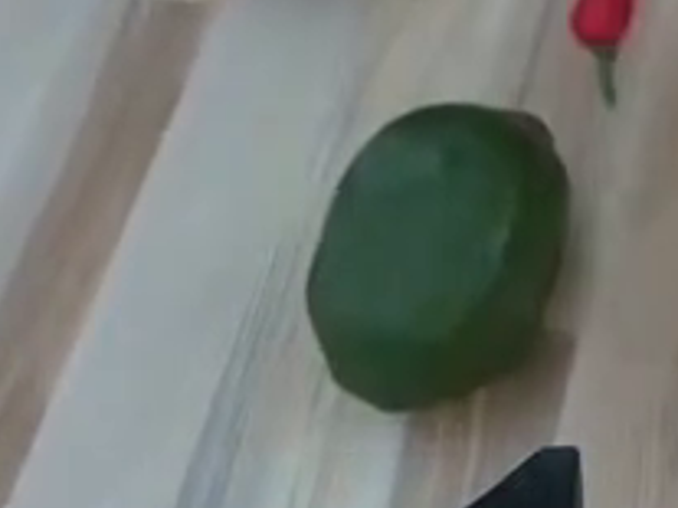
Q: Tell me: the point at (99, 172) or the point at (509, 355), which is nearer the camera?
A: Looks like the point at (509, 355).
Q: Tell me: the point at (427, 335) or the point at (381, 106), which is nearer the camera?
A: Looks like the point at (427, 335).
Q: How far into the scene is the point at (266, 470), counting from the camera in cm?
A: The camera is 26.9 centimetres from the point at (266, 470).
Q: Let me know the depth of the point at (542, 401). (in cm)
A: The camera is 25.0 centimetres from the point at (542, 401).
